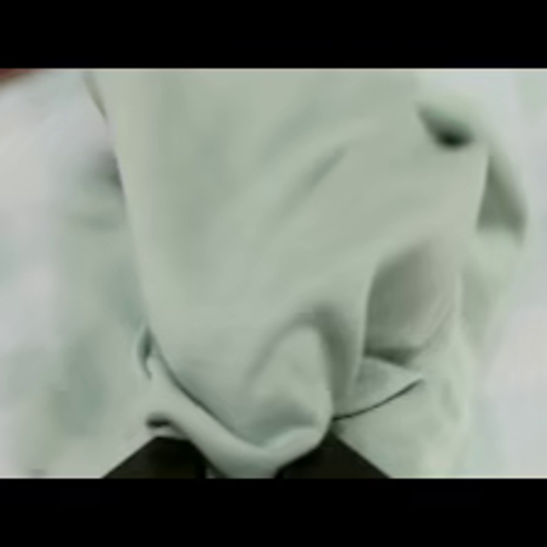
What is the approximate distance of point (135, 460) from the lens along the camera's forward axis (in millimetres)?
140

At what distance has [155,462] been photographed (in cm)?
13.9

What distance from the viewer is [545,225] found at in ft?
0.934
